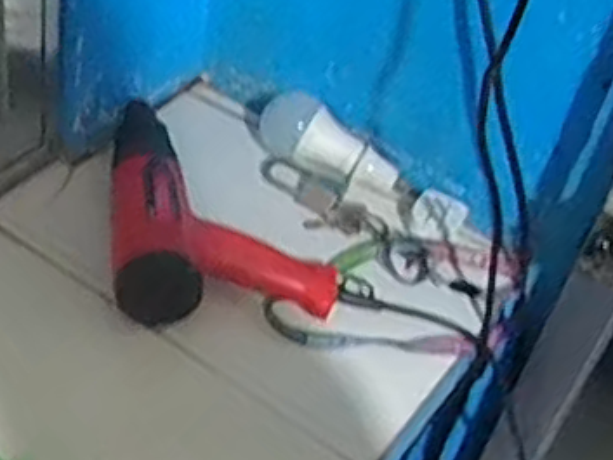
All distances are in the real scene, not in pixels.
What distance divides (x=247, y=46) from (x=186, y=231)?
271mm

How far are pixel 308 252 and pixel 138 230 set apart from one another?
195mm

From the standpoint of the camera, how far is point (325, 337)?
2.751 feet

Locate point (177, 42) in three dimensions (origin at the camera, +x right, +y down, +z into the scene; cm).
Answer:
(-13.1, -19.1, 101.7)

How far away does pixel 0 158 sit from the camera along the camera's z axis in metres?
0.889

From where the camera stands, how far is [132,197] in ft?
2.761

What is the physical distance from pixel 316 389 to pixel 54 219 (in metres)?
0.277

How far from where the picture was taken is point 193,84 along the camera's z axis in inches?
41.67

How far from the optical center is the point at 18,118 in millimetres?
882

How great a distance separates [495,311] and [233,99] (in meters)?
0.353

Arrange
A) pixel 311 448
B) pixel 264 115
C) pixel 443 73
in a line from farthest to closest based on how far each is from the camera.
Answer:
pixel 264 115
pixel 443 73
pixel 311 448

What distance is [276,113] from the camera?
991mm

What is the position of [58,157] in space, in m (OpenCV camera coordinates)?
(-0.234, -0.069, 0.934)

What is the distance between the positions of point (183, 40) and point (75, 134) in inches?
6.40

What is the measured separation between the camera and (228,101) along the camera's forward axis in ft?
3.465

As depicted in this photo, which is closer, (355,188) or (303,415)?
(303,415)

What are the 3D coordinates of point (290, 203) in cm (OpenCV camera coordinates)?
(-1.5, -2.5, 96.1)

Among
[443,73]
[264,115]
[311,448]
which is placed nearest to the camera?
[311,448]

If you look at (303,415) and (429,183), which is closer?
(303,415)

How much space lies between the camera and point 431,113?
0.937m

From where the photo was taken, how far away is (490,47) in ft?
2.789

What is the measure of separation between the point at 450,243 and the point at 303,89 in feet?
0.723

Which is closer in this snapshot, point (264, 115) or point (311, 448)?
point (311, 448)
